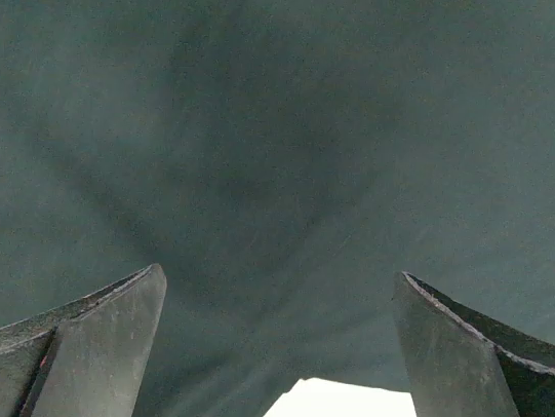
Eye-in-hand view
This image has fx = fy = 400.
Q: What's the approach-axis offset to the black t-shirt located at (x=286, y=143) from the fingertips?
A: 11.3 centimeters
